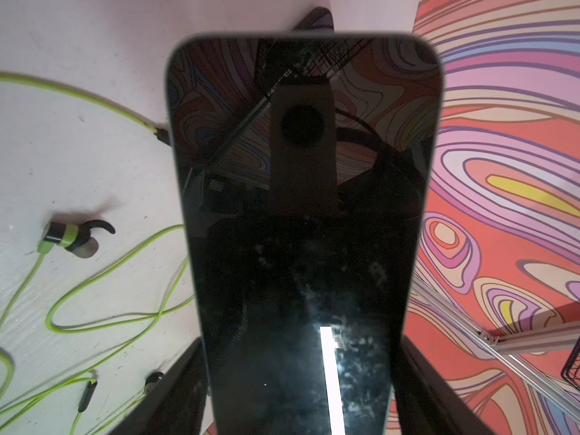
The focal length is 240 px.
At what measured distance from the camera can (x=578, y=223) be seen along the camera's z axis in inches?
13.88

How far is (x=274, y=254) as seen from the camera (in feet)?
0.25

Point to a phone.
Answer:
[305, 244]

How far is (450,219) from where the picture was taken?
1.719ft

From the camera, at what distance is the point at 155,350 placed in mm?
276

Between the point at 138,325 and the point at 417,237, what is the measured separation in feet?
0.85

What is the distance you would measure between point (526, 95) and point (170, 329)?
508mm

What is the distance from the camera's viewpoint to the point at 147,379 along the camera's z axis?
296 millimetres

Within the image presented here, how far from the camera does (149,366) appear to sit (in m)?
0.28

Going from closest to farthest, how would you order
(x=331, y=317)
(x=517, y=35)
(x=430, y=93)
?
(x=430, y=93)
(x=331, y=317)
(x=517, y=35)

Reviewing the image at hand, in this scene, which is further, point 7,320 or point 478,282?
point 478,282

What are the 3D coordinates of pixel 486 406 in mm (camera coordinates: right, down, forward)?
(510, 459, 621)

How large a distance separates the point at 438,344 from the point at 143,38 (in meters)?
0.88

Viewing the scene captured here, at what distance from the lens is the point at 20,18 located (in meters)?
0.09

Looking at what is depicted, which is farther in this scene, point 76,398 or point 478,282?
point 478,282

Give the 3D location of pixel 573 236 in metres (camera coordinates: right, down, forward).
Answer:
(0.446, 0.028, 0.369)

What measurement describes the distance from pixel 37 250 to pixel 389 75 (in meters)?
0.19

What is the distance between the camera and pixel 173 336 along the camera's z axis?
28.8 centimetres
